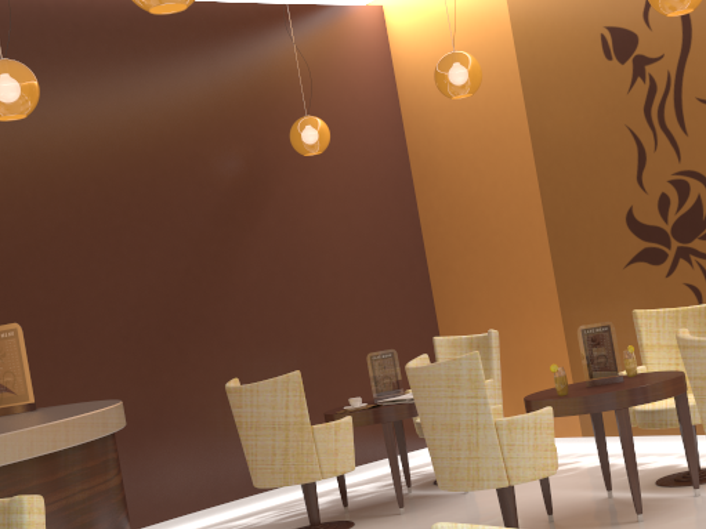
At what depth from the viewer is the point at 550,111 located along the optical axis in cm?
882

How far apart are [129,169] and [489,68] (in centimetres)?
279

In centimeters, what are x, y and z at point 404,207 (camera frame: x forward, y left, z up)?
(1020, -43, 47)

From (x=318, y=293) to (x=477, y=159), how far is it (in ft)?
5.33

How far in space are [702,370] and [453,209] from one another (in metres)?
5.57

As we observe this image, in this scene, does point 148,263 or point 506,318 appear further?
point 506,318

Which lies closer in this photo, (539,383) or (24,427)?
(24,427)

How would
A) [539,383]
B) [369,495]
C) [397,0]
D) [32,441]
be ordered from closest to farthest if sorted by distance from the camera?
[32,441]
[369,495]
[539,383]
[397,0]

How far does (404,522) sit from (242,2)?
15.0 feet

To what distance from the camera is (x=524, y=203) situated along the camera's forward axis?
9164mm

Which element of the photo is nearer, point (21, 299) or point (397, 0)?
point (21, 299)

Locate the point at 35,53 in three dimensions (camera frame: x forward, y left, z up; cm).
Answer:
(838, 211, 141)

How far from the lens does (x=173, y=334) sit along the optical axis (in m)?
8.79

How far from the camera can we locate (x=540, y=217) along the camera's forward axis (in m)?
9.03

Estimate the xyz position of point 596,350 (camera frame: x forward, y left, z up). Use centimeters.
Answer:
(657, -132, -46)

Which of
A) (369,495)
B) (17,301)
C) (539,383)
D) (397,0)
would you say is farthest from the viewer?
(397,0)

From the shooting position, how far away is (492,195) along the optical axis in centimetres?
946

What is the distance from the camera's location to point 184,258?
8942 mm

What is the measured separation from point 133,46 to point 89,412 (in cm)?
490

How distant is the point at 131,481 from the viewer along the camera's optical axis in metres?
8.38

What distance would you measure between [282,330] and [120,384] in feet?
4.72

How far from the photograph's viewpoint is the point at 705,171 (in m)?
7.70

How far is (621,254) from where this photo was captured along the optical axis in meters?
8.40
